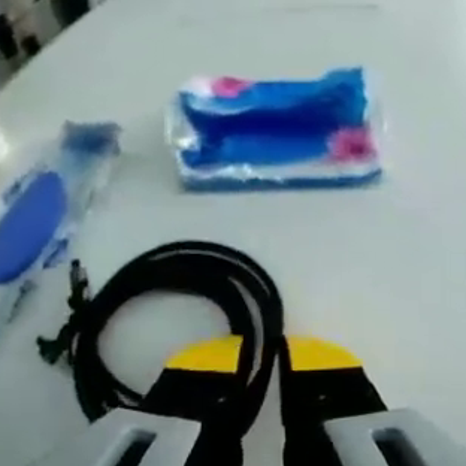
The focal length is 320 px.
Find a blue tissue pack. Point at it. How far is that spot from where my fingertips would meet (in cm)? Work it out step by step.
Where the fingertips would meet: pixel (277, 325), depth ≈ 12.8 cm
Blue tissue pack: pixel (242, 135), depth ≈ 20.5 cm
Ahead = object depth - fingertip depth = 20.5 - 12.8 = 7.7 cm
Right of the fingertips ≈ -1.7 cm
Down from the fingertips ≈ -9.5 cm
Total distance = sqrt(ahead^2 + right^2 + down^2) = sqrt(7.7^2 + (-1.7)^2 + (-9.5)^2) = 12.3 cm
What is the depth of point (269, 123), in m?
0.199
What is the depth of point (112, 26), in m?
0.524
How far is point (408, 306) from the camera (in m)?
0.125
